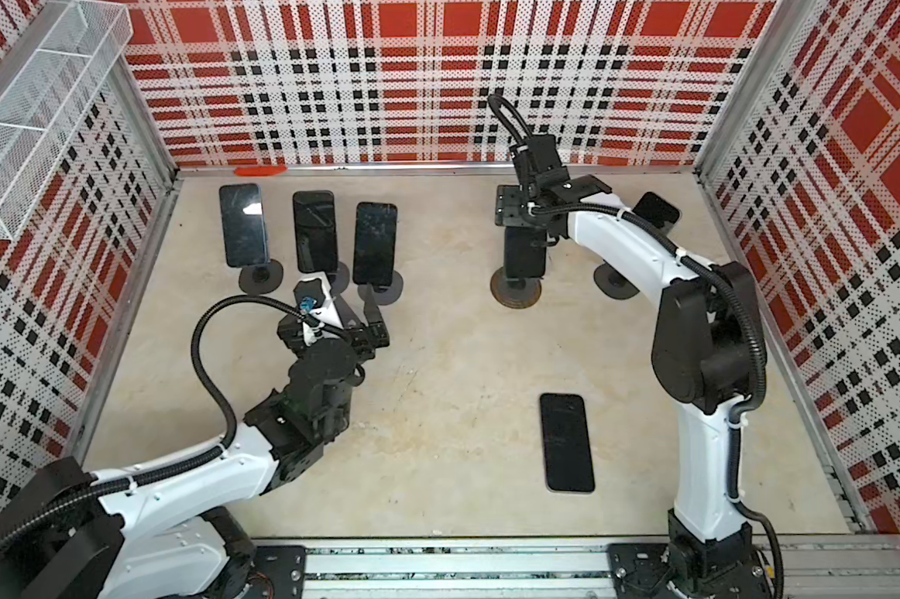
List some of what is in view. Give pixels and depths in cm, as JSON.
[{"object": "tilted front black phone", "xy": [568, 457], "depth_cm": 84.3}, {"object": "stand", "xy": [262, 279], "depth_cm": 104.1}, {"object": "black phone", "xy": [236, 199], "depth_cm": 99.4}]
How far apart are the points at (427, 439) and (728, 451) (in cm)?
43.0
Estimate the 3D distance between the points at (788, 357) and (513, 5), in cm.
78.9
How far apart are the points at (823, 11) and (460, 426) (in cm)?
88.7
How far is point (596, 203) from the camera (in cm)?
68.8
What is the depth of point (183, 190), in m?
1.209
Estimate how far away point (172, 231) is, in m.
1.149
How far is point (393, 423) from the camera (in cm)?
88.5
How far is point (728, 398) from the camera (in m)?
0.575
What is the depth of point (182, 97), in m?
1.132
